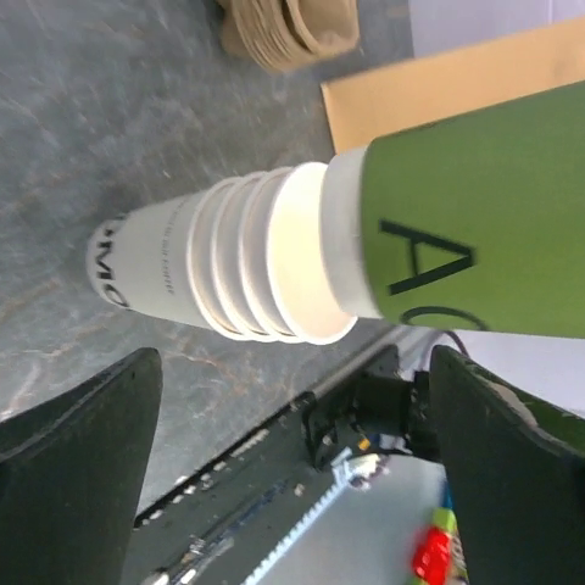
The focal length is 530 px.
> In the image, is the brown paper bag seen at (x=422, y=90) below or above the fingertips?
In the image, the brown paper bag seen at (x=422, y=90) is above the fingertips.
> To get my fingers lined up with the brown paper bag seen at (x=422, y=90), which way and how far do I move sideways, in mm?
My estimate is 117 mm right.
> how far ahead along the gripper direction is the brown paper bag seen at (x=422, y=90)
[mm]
Estimated 367 mm.
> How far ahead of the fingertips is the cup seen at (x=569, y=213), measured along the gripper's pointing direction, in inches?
I'd say 0.8 in.
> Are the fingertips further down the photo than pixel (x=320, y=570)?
Nope.
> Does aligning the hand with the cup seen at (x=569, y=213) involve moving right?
Yep
